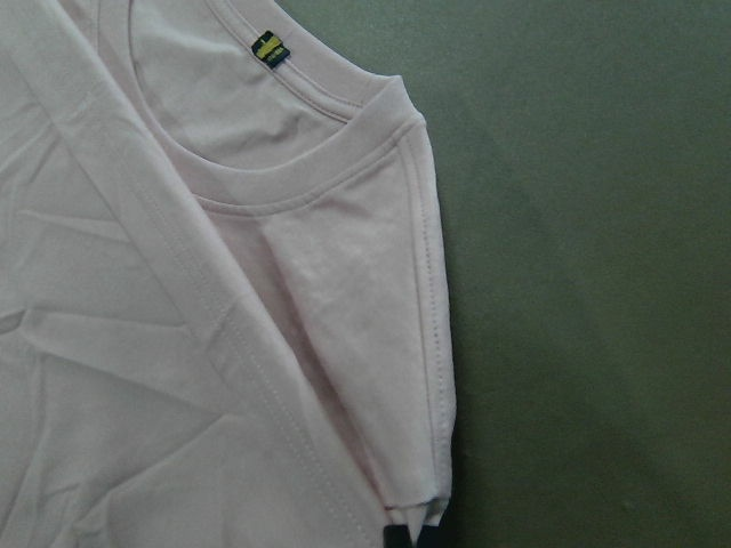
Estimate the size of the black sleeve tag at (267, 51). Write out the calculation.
Physical size ~ 1.3 cm
Opposite edges: (260, 59), (280, 39)
Size in the image = sqrt((280 - 260)**2 + (59 - 39)**2) = 28 px
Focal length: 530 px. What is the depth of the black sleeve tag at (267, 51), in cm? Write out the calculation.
Distance from the camera = focal length * physical size / size in the image = 530 * 1.3 / 28 = 24.6 cm
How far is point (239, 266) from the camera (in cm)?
21.8
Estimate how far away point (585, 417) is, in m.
0.191
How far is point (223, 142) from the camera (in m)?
0.236
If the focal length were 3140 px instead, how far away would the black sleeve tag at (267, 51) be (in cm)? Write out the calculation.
Distance from the camera = focal length * physical size / size in the image = 3140 * 1.3 / 28 = 145.8 cm
